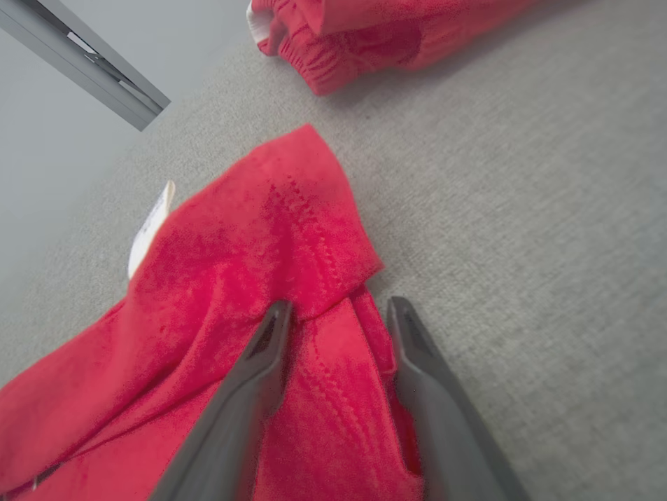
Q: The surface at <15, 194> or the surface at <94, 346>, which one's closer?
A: The surface at <94, 346>
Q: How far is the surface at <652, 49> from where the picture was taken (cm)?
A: Approx. 9.4 centimetres
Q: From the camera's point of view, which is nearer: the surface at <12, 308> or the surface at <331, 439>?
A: The surface at <331, 439>
